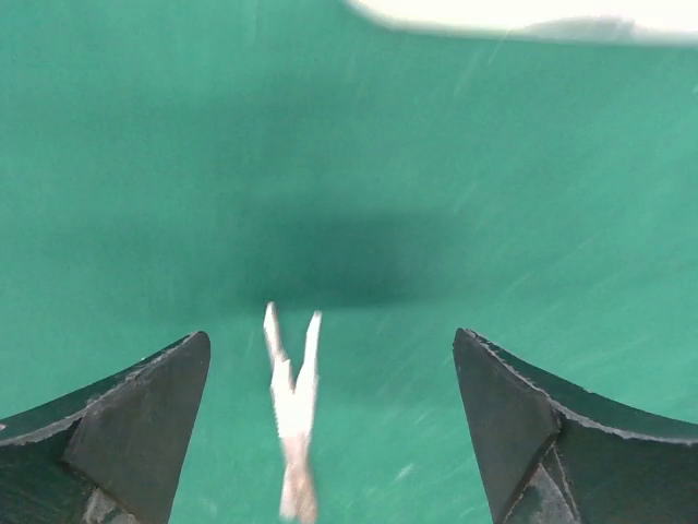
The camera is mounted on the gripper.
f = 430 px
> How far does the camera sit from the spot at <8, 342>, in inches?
Close to 7.6 in.
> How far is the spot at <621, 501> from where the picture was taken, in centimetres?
Depth: 6.0 cm.
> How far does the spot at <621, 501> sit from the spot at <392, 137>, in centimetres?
About 13.6 cm apart.
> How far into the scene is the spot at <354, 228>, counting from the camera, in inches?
About 7.0 in from the camera.
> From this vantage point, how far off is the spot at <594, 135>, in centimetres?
I'd say 16.7 cm.
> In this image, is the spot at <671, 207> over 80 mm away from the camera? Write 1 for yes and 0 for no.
1
